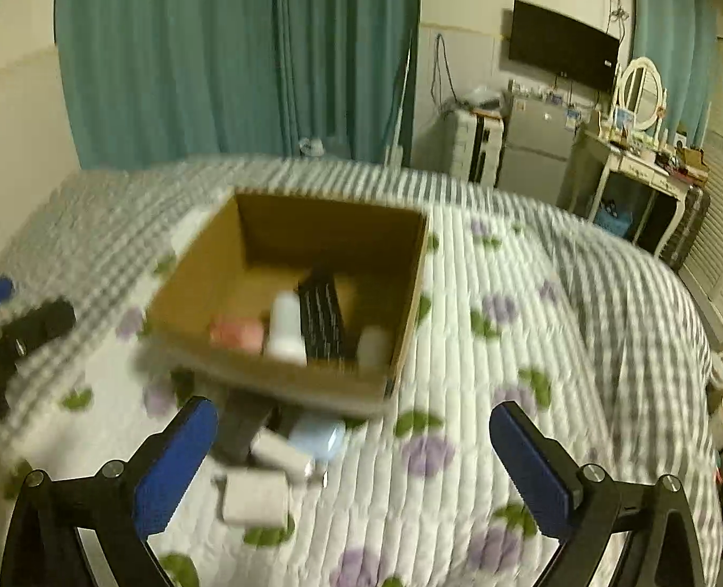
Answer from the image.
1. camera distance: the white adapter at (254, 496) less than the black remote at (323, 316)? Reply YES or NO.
YES.
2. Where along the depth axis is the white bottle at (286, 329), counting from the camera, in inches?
12.8 in.
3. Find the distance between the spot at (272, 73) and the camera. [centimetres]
179.1 cm.
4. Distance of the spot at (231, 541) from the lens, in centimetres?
20.3 cm.
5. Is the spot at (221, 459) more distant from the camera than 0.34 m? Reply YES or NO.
NO.
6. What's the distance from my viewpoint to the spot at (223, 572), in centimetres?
17.9 cm.
